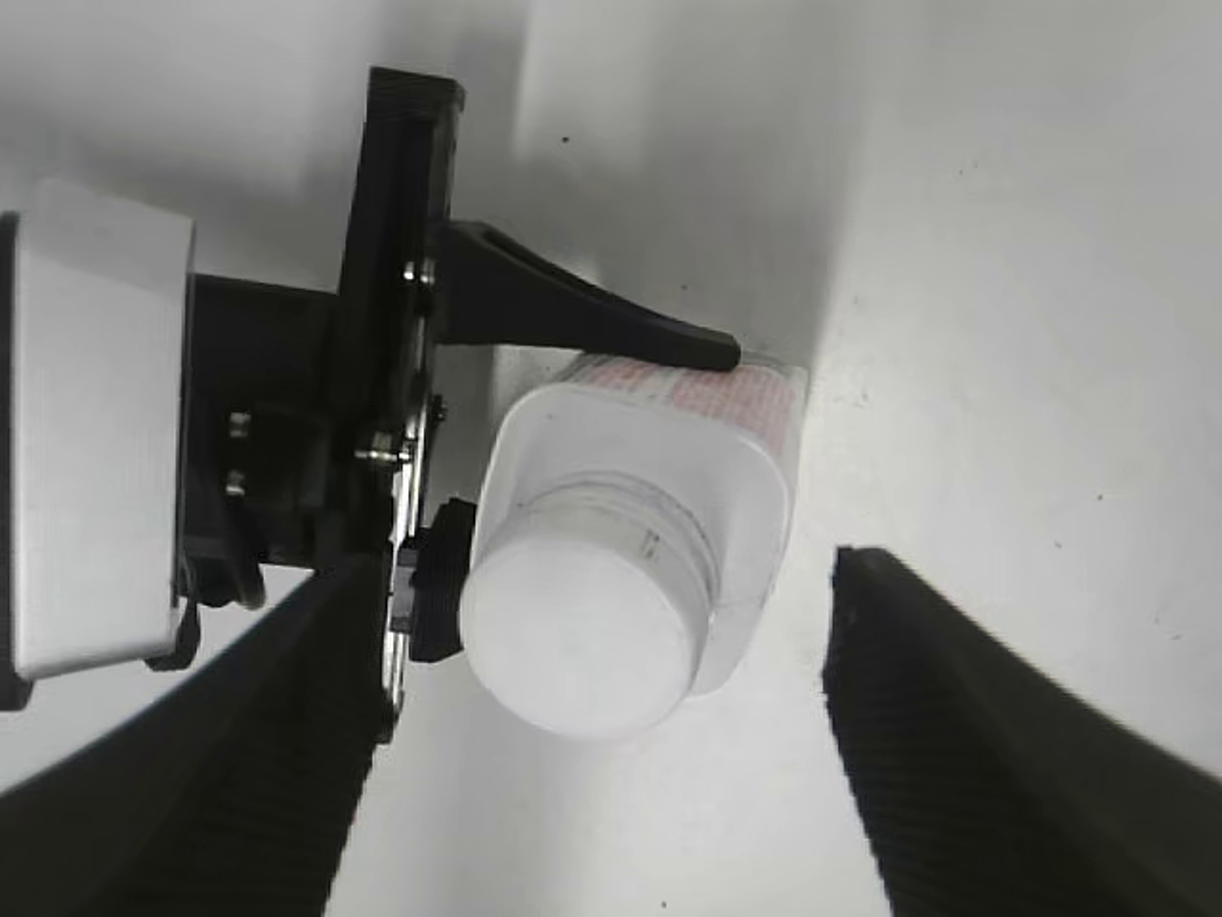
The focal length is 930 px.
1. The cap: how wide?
Looks like 38 millimeters.
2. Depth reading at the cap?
The camera is 142 millimeters from the cap.
